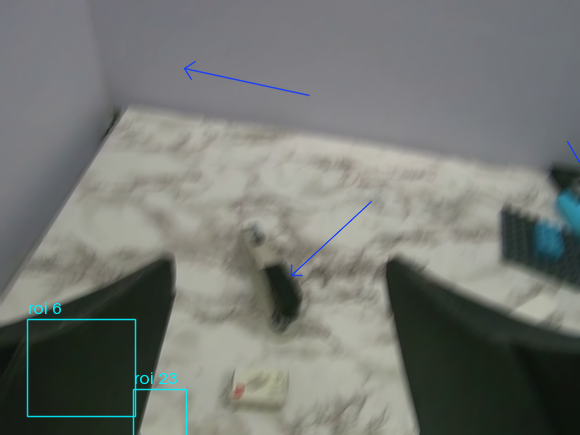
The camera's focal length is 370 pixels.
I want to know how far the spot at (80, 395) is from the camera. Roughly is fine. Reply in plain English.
The spot at (80, 395) lies at roughly 8 cm from the camera.
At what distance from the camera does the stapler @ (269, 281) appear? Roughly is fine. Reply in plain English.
From where the picture was taken, the stapler @ (269, 281) is about 40 cm away.
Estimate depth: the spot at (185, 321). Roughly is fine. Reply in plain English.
The range from the camera to the spot at (185, 321) is 41 cm.
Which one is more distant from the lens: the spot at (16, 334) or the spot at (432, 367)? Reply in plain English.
Of the spot at (16, 334) and the spot at (432, 367), the one with the larger depth is the spot at (432, 367).
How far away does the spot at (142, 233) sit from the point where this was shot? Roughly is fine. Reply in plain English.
The range from the camera to the spot at (142, 233) is 49 cm.
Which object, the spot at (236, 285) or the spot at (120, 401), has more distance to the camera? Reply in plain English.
Looking at the spot at (236, 285) and the spot at (120, 401), the one further back is the spot at (236, 285).
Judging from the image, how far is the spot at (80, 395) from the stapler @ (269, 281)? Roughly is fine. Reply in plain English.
The stapler @ (269, 281) lies at a distance from the spot at (80, 395) of about 32 cm.
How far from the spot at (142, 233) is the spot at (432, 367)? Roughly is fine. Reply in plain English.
Going straight from the spot at (432, 367) to the spot at (142, 233) covers 45 cm.
